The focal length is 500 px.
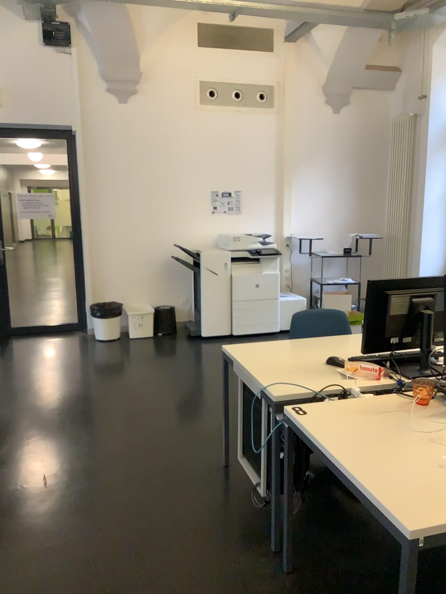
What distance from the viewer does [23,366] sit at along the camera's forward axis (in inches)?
184

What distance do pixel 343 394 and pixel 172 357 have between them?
305cm

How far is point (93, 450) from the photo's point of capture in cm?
311

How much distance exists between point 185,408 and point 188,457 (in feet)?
2.45

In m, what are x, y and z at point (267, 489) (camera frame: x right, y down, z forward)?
(0.21, 0.93, 2.33)

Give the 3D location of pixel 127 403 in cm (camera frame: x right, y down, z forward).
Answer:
(-73, 87, 383)

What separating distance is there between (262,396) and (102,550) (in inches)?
39.0

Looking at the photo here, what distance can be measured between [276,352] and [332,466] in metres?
1.12

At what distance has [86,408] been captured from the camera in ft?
12.3

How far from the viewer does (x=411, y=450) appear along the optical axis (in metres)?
1.61

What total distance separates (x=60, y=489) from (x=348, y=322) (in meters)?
2.00

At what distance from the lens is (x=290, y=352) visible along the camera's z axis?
2.67m

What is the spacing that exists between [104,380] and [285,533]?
8.40 feet

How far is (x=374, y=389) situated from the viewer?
2.11m

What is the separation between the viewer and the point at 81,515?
2.46 m

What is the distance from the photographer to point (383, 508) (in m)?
1.31

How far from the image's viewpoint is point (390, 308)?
232 cm

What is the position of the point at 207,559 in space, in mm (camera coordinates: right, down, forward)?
(-67, 1171, 2164)
